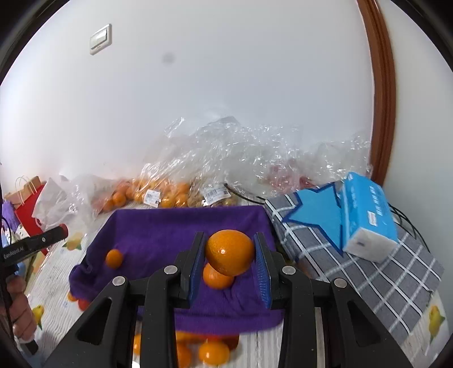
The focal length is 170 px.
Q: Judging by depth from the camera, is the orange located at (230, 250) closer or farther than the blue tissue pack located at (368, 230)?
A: Closer.
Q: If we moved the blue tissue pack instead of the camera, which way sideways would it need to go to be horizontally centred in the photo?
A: Left.
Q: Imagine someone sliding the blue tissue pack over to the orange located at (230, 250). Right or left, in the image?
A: Left.
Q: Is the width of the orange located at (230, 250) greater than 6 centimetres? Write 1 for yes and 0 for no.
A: 0
